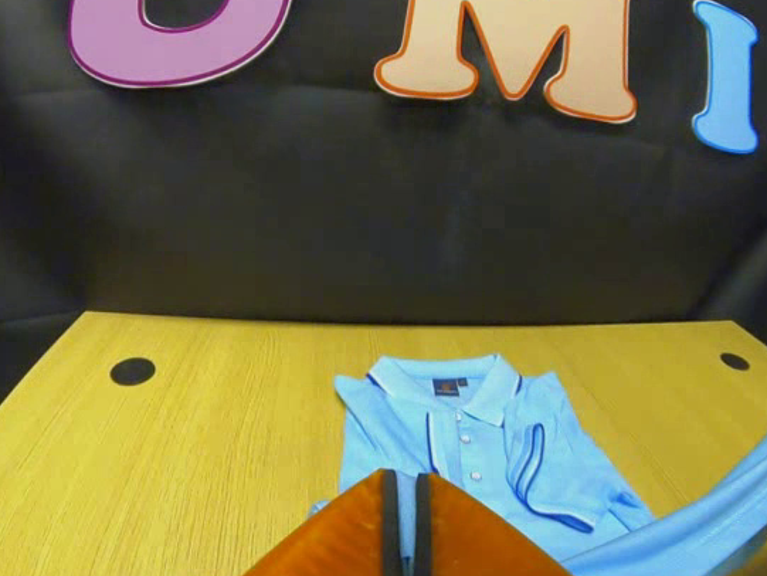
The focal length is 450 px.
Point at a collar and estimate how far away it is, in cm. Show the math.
Location: (404, 375)
Edges: (379, 361), (514, 394)
Span in the image = √((514 - 379)² + (394 - 361)²) = 139 px
True span ≈ 15.6 cm
Depth = focal length · true span / span in the image = 450 · 15.6 / 139 = 50.5 cm
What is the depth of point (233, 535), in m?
0.269
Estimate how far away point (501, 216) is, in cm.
53.4
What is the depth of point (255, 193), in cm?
47.1
